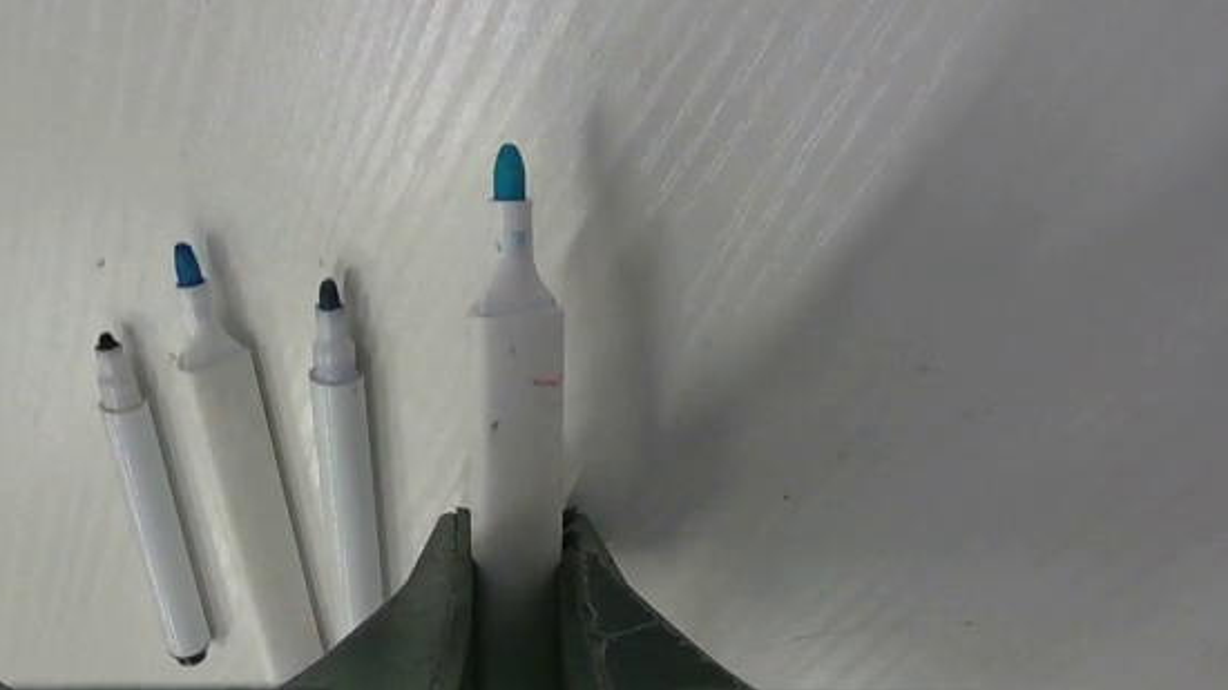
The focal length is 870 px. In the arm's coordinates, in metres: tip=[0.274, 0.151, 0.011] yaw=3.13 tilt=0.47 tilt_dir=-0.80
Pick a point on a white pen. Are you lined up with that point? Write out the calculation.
White pen: at (128, 423)
Spot straight below the gripper: (528, 516)
Gap right in the picture ≈ -0.080 m
Gap up in the picture ≈ 0.006 m
Picture right, in the arm's axes = (cos(yaw), sin(yaw)) = (cos(3.13), sin(3.13)) = (-1.000, 0.012)
Picture up, in the arm's axes = (-sin(yaw), cos(yaw)) = (-0.012, -1.000)
Move = gap right · picture right + gap up · picture up = -0.080 · (-1.000, 0.012) + 0.006 · (-0.012, -1.000) = (0.080, -0.007) m
Target = tip + move = (0.274, 0.151) + (0.080, -0.007) = (0.354, 0.144) m
Distance to move = √(0.080² + (-0.007)²) = 0.080 m
Lined up (within 0.02 m)? 0.080 ≥ 0.02, so no
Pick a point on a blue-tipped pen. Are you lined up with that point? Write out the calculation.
Blue-tipped pen: at (512, 188)
Spot straight below the gripper: (528, 516)
Gap right in the picture ≈ 0.002 m
Gap up in the picture ≈ 0.062 m
Picture right, in the arm's axes = (cos(yaw), sin(yaw)) = (cos(3.13), sin(3.13)) = (-1.000, 0.012)
Picture up, in the arm's axes = (-sin(yaw), cos(yaw)) = (-0.012, -1.000)
Move = gap right · picture right + gap up · picture up = 0.002 · (-1.000, 0.012) + 0.062 · (-0.012, -1.000) = (-0.003, -0.062) m
Target = tip + move = (0.274, 0.151) + (-0.003, -0.062) = (0.271, 0.089) m
Distance to move = √((-0.003)² + (-0.062)²) = 0.062 m
Lined up (within 0.02 m)? 0.062 ≥ 0.02, so no
